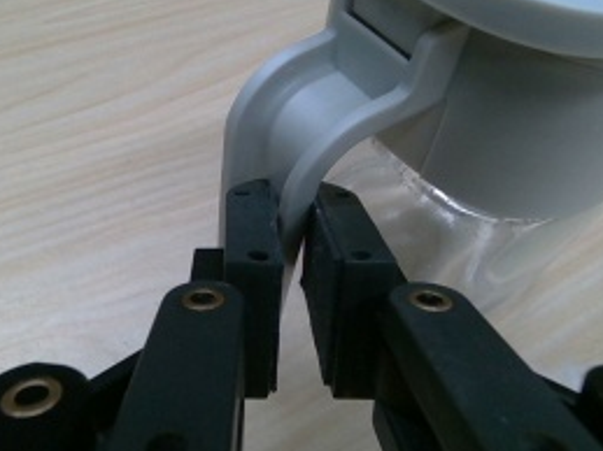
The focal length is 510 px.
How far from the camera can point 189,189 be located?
0.19 m

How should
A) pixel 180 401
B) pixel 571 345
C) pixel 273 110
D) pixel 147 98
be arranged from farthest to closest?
pixel 147 98 > pixel 571 345 > pixel 273 110 > pixel 180 401

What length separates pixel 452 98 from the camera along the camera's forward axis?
95 millimetres

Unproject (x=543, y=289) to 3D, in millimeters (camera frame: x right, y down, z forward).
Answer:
(80, 21, 177)

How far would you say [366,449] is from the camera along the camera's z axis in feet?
0.46

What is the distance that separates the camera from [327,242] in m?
0.09

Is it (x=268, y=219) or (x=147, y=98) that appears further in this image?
(x=147, y=98)

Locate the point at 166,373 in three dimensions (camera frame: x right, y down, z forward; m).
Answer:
(-0.016, 0.018, 0.060)

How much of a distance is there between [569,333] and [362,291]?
0.385 ft

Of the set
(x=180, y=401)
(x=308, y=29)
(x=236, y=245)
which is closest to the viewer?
(x=180, y=401)

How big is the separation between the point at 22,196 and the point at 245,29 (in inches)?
5.26

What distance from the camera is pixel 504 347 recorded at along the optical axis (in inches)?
2.66

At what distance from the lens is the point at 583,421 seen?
0.208ft

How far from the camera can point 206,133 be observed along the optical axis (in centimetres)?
20.3

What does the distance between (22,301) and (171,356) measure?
0.12 meters

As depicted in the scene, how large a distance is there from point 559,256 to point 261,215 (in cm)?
13.1

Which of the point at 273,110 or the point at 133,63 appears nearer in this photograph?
the point at 273,110

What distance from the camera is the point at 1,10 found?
0.784ft

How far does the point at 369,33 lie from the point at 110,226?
0.12 meters

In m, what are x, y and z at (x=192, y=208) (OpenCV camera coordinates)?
(-0.040, -0.006, 0.181)

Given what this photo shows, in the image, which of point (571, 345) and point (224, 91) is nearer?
point (571, 345)

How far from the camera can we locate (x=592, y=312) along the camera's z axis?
17.4 cm

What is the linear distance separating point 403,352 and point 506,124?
48 millimetres
